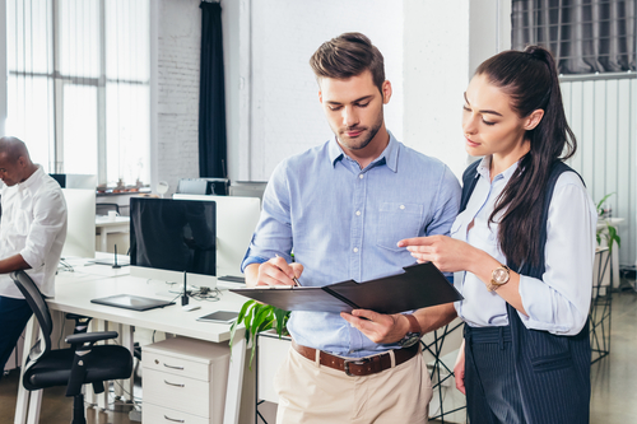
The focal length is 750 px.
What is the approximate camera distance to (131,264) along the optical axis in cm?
369

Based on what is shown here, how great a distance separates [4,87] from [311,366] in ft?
21.4

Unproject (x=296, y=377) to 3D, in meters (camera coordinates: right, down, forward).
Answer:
(-0.05, 0.37, 1.68)

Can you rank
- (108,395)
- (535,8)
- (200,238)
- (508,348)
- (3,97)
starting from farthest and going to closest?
(535,8) > (3,97) > (108,395) > (200,238) > (508,348)

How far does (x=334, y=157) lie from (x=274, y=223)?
0.70 ft

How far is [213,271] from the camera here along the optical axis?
3439 millimetres

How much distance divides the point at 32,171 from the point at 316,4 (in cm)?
795

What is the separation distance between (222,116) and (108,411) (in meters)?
6.00

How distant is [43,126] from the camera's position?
25.3 ft

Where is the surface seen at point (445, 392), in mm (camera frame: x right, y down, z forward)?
(612, 885, 3841)

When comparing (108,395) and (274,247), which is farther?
(108,395)

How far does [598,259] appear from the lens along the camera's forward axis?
234 inches

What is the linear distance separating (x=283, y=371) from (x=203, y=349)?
4.78ft

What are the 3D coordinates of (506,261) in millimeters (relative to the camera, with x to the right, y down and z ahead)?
(370, 97, 1559)

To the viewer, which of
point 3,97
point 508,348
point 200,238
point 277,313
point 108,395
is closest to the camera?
point 508,348

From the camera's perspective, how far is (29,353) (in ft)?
11.3

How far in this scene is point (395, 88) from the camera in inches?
501

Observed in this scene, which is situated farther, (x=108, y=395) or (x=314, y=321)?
(x=108, y=395)

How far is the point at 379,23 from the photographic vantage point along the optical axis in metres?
12.1

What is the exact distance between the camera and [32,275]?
3.33 m

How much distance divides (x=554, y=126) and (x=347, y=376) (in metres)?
0.67

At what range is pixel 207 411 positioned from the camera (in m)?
2.97
